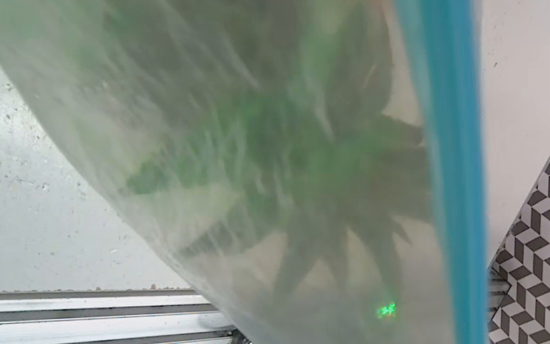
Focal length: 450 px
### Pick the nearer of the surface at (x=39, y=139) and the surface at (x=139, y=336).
the surface at (x=39, y=139)

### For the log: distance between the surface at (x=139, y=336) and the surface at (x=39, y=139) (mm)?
approx. 172 millimeters

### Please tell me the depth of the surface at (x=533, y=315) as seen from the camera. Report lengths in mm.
approx. 569 millimeters

